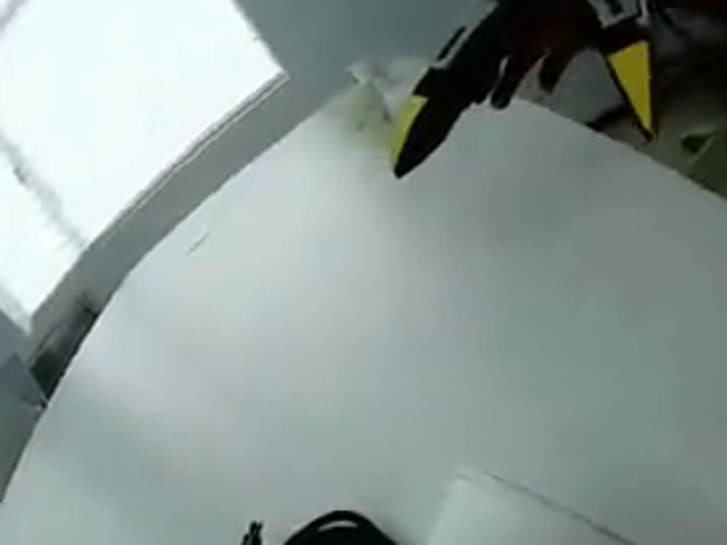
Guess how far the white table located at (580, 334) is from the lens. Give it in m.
0.221
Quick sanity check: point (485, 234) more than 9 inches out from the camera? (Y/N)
Y
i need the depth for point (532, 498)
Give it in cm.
9.1
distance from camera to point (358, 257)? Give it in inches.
17.6
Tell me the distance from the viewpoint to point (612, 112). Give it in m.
2.091
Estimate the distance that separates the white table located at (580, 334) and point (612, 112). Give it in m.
2.190
